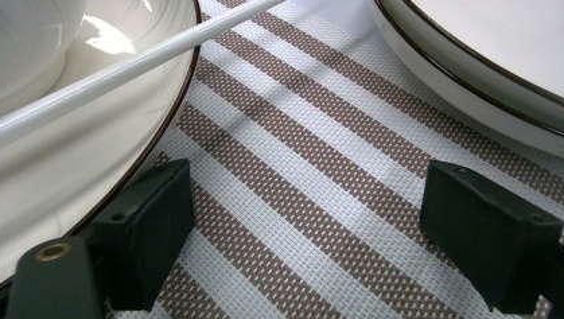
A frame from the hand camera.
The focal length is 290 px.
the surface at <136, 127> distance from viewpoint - 10.8 centimetres
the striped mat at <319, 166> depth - 11.1 centimetres
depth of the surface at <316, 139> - 11.6 centimetres
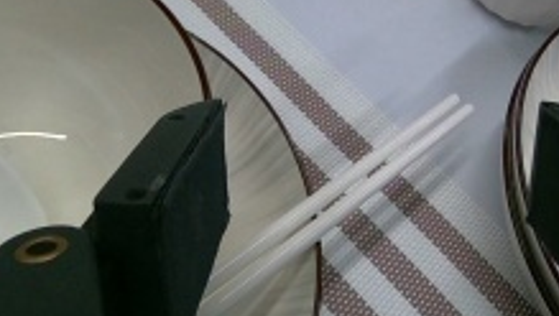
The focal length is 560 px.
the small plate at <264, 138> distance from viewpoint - 18.2 centimetres
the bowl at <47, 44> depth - 17.3 centimetres
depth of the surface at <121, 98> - 17.2 centimetres
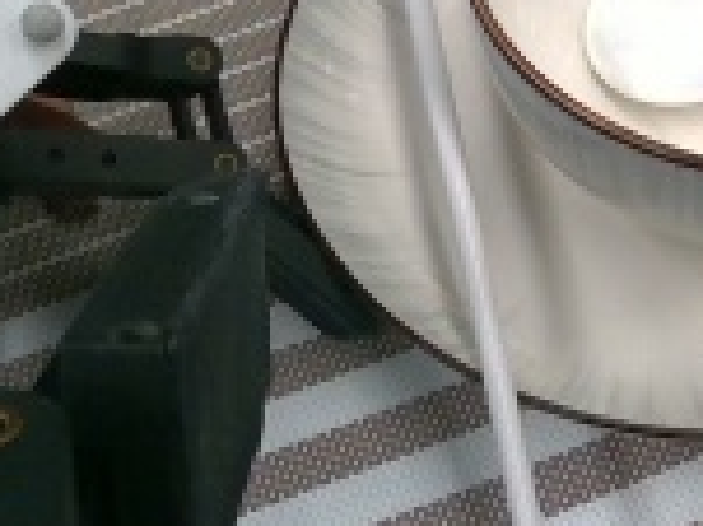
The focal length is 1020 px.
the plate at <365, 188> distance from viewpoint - 23.2 centimetres
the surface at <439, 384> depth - 22.4 centimetres
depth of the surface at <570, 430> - 21.2 centimetres
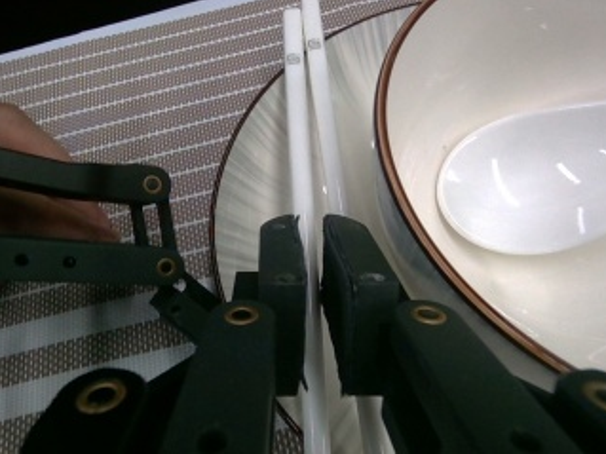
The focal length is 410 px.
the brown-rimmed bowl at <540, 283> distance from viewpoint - 13.1 centimetres
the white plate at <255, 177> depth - 14.5 centimetres
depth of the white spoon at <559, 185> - 12.0 centimetres
